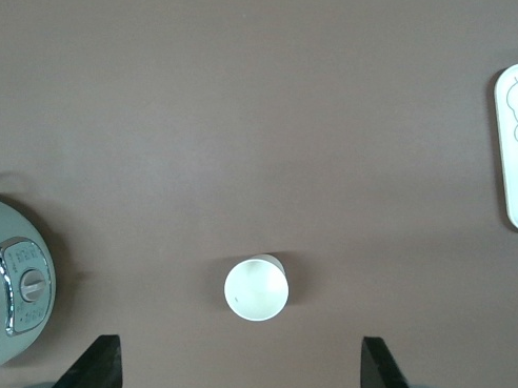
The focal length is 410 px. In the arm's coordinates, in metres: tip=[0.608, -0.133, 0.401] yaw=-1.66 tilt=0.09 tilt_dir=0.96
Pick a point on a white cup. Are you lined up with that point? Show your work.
White cup: pixel (257, 288)
Where the gripper would land: (281, 235)
Error right in the image: about -0.030 m
Error up in the image: about -0.061 m
Image right, in the arm's axes = (cos(yaw), sin(yaw)) = (cos(-1.66), sin(-1.66)) = (-0.089, -0.996)
Image up, in the arm's axes = (-sin(yaw), cos(yaw)) = (0.996, -0.089)
Move = error right * image right + error up * image up = -0.030 * (-0.089, -0.996) + (-0.061) * (0.996, -0.089) = (-0.058, 0.035) m
New position = tip + move = (0.608, -0.133) + (-0.058, 0.035) = (0.550, -0.098) m
Distance to move = sqrt((-0.058)^2 + 0.035^2) = 0.068 m
Lined up (within 0.02 m)? 0.068 >= 0.02, so no
